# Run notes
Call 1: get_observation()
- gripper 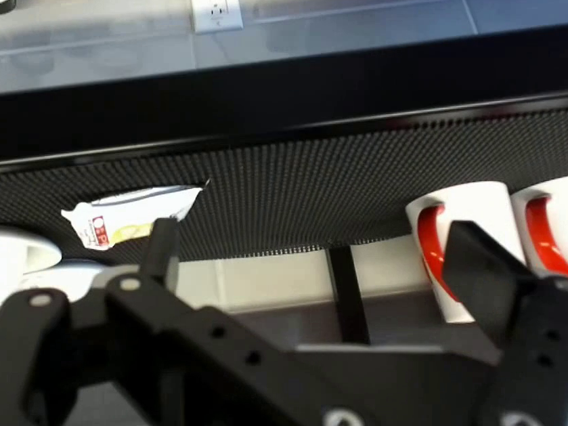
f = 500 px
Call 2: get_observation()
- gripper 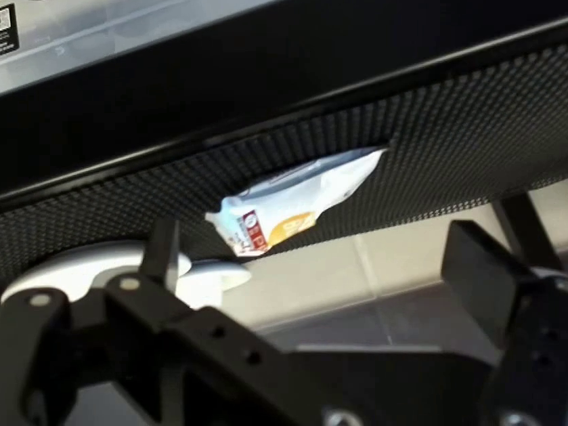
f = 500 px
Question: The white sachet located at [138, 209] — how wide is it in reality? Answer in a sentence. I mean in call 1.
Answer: I'd say 3.4 cm.

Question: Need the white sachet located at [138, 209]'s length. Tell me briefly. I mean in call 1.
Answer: Roughly 8.1 cm at its longest.

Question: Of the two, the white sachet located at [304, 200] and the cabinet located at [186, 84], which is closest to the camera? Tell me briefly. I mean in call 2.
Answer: The cabinet.

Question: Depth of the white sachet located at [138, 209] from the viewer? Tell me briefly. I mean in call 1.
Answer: Somewhere near 33.2 cm.

